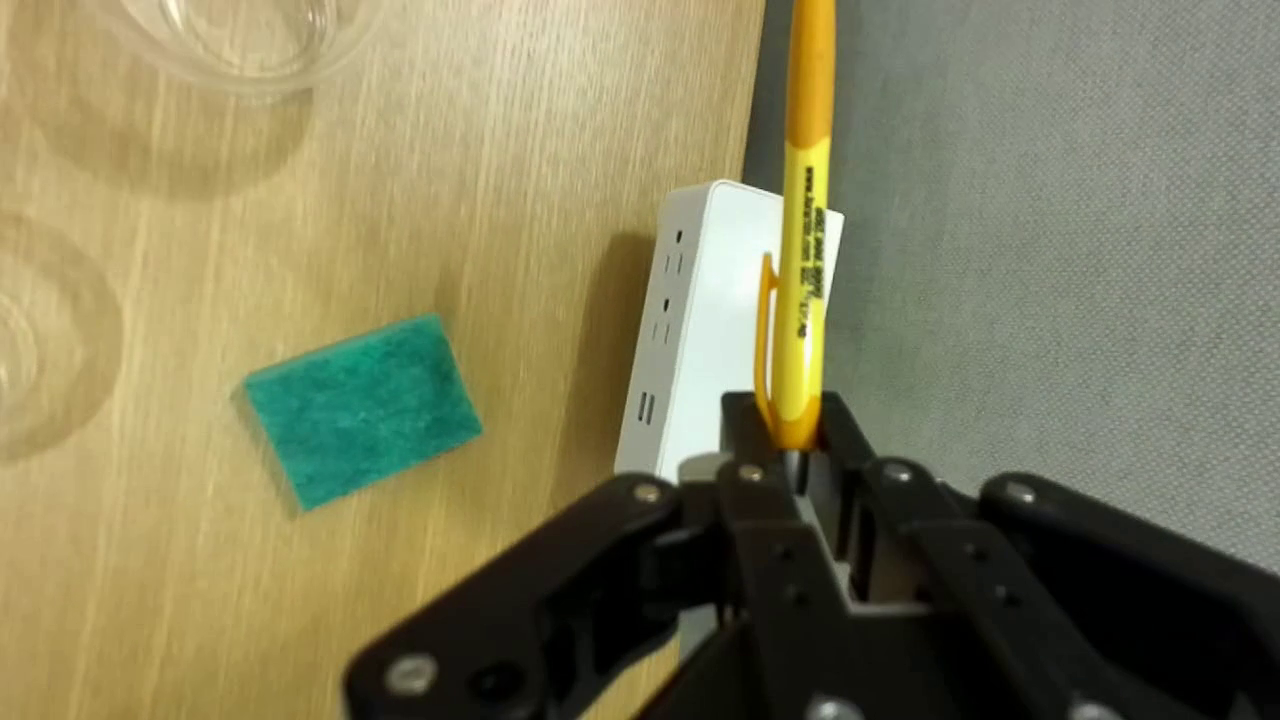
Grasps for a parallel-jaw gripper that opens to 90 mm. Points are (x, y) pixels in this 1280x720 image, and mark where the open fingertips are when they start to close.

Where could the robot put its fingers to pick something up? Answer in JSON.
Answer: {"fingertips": [[331, 317], [403, 484]]}

